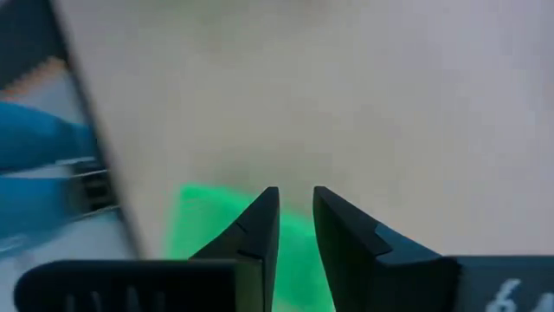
**Tell me the distance between the camera and the surface at column 365, row 22. Round it.**
~24 cm

**farther from camera: the surface at column 363, row 263 or the surface at column 182, row 118?**
The surface at column 182, row 118

**Is the surface at column 151, row 185 farther from the camera than the surface at column 512, row 43? Reply YES or NO.**
YES

**Distance from the surface at column 182, row 118 to the surface at column 363, row 263? Round it.**
~28 cm

**Depth estimate for the surface at column 452, row 139, please. Round it.**
~22 cm

**Tell me how far into the scene the surface at column 176, row 147 sits, measured from the camera. Round it.**
~31 cm

